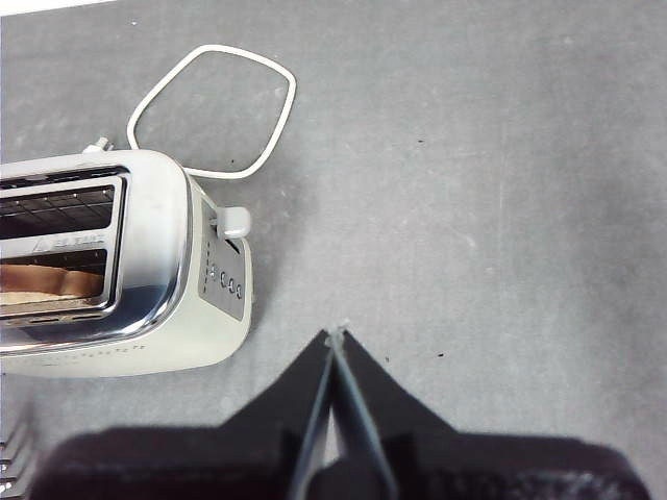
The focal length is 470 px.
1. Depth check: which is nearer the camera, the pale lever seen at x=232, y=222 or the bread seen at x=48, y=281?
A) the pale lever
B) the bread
B
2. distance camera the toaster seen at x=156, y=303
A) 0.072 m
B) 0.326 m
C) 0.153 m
B
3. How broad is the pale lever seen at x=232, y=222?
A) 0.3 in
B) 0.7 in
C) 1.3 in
C
